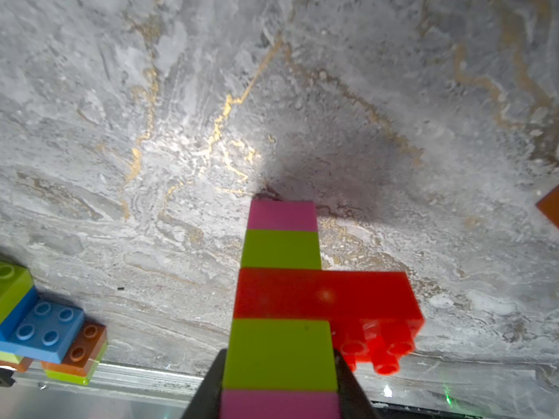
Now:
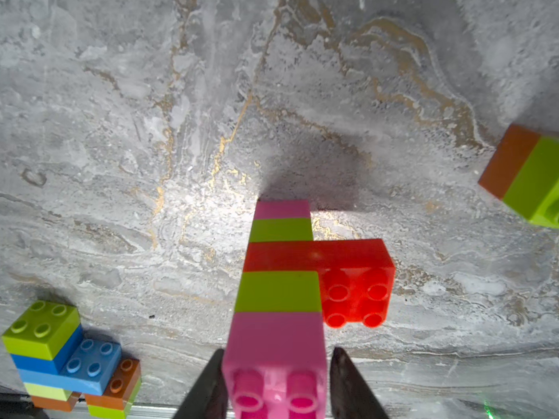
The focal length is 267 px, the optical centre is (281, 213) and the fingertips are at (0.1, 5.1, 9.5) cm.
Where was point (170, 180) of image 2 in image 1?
[150, 141]
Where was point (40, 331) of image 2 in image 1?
out of view
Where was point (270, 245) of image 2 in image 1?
[268, 275]
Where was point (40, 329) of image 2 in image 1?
out of view
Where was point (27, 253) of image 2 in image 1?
out of view
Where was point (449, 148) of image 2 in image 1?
[520, 160]
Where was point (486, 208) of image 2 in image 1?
[531, 233]
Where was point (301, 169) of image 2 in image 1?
[328, 156]
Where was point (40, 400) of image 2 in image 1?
out of view
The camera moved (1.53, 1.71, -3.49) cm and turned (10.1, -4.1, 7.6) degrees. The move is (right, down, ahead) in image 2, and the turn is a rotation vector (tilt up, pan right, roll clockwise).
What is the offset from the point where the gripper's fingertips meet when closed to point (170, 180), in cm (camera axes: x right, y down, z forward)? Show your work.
Same point in image 1: (150, 141)
Lens distortion: small
Without the rotation = (150, 141) rotated by (-10.1, 4.1, -7.6) degrees = (171, 207)
Shift in y = 207 − 180 = 27 px
Pixels from centre = 207 − 213 = -6 px
Depth = (focal length × move down − pixels from centre × move ahead) ÷ shift = (267 × 1.71 − (-6) × (-3.49)) ÷ 27 = (456.57 − 20.94) ÷ 27 = 435.63 ÷ 27 = 16.1 cm
Right of the camera = (x − centre x) × depth ÷ focal length = (170 − 281) × 16.1 ÷ 267 = -6.7 cm
Down from the camera = (y − centre y) × depth ÷ focal length = (180 − 213) × 16.1 ÷ 267 = -2.0 cm
From the fingertips = (right, down, depth) − fingertips = (-6.7, -2.0, 16.1) − (0.1, 5.1, 9.5) = (-6.8, -7.1, 6.6) cm
Would closing now pinch that exact spot? no
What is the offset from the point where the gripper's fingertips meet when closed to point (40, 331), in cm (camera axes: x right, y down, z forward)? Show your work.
Same point in image 1: out of view, so can't triangulate
Estimated depth ≈ 18.9 cm
Right of the camera ≈ -17.1 cm
Down from the camera ≈ 7.8 cm
From the fingertips = (right, down, depth) − fingertips = (-17.1, 7.8, 18.9) − (0.1, 5.1, 9.5) = (-17.2, 2.7, 9.4) cm
Would closing now pinch that exact spot? no
